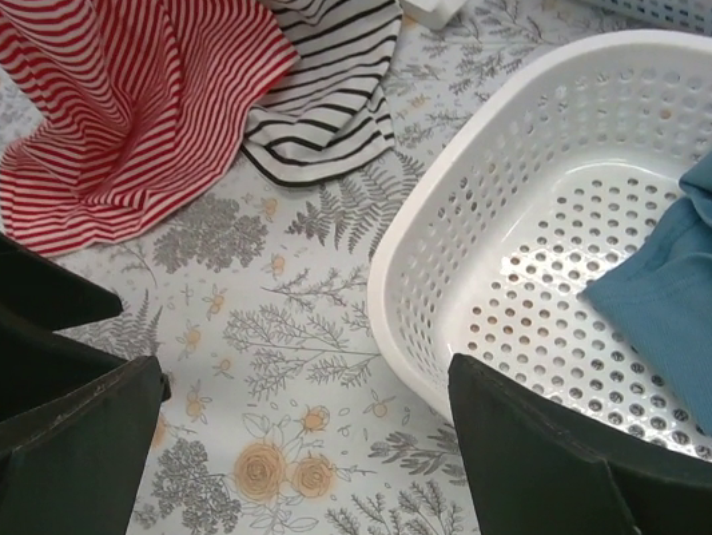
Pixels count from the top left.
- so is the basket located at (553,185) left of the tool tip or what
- no
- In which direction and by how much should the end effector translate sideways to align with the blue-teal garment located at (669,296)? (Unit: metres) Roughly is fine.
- About 0.20 m right.
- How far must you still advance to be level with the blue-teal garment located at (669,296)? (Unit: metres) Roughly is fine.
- 0.11 m or so.
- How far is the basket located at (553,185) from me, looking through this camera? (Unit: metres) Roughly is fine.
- About 0.36 m from the camera.
